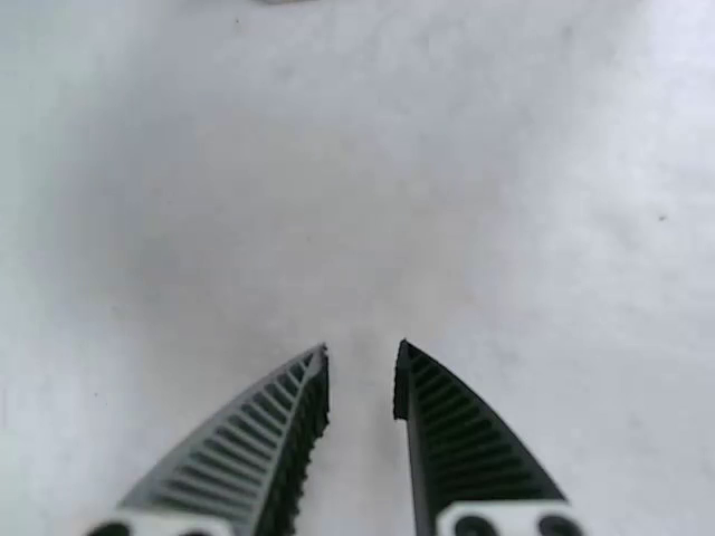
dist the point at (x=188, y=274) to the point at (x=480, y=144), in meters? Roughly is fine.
~0.11 meters
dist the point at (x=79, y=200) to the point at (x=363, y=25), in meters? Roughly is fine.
~0.13 meters
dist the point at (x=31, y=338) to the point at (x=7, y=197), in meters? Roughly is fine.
~0.06 meters
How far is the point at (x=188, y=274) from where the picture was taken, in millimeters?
~187 millimeters
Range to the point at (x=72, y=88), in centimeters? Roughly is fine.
~21 centimeters
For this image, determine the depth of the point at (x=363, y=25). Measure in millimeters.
~172 millimeters
